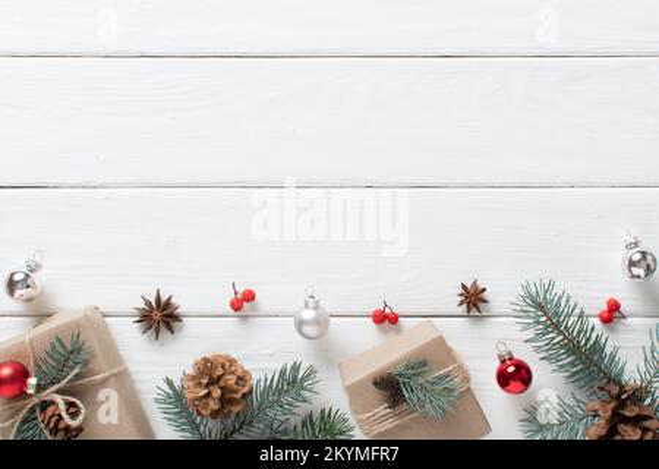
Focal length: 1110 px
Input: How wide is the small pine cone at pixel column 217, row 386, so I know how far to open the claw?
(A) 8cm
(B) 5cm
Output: (B) 5cm
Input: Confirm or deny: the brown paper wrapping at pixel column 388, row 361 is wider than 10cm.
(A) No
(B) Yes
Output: (A) No
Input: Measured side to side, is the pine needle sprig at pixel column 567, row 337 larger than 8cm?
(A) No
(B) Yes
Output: (A) No
